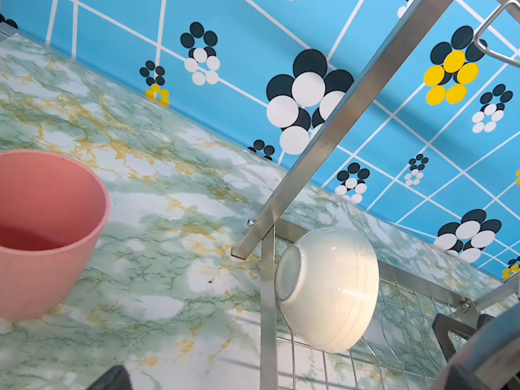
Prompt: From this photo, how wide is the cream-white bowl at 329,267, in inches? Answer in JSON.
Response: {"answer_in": 4.0}

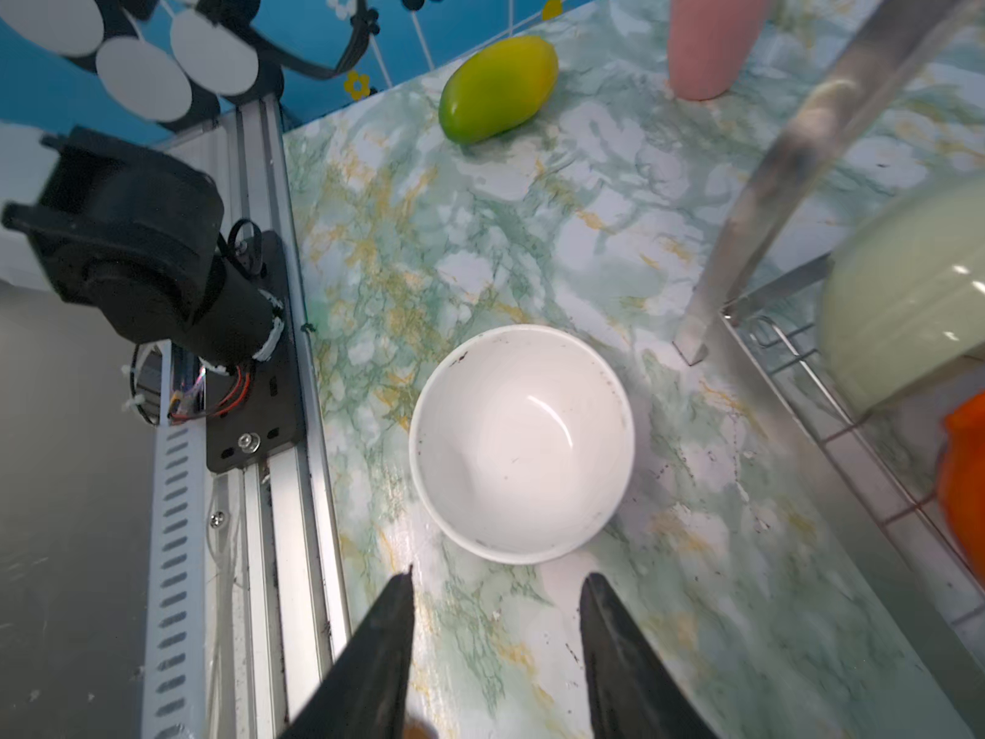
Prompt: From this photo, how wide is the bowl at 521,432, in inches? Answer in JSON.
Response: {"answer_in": 4.6}

